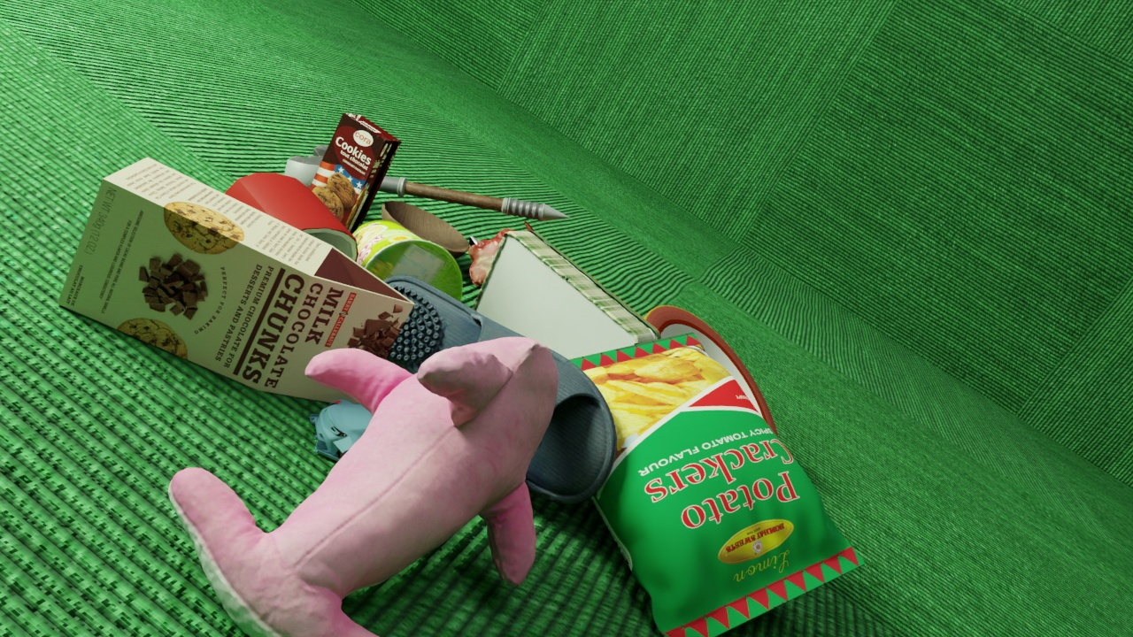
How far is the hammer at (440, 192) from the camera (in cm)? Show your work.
Edges: (307, 157), (548, 220)
True size parallel to the image plane: about 29.6 cm
Apparent size = sqrt((548 - 307)^2 + (220 - 157)^2) = 249 px
Focal length: about 810 px
Distance = focal length * true size / apparent size = 810 * 29.6 / 249 = 96.3 cm
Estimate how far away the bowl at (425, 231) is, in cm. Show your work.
Edges: (383, 203), (468, 248)
True size parallel to the image plane: about 11.7 cm
Apparent size = sqrt((468 - 383)^2 + (248 - 203)^2) = 96 px
Distance = focal length * true size / apparent size = 810 * 11.7 / 96 = 98.7 cm
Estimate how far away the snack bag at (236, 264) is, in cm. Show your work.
Edges: (87, 221), (389, 352)
True size parallel to the image plane: about 23.1 cm
Apparent size = sqrt((389 - 87)^2 + (352 - 221)^2) = 329 px
Distance = focal length * true size / apparent size = 810 * 23.1 / 329 = 56.9 cm
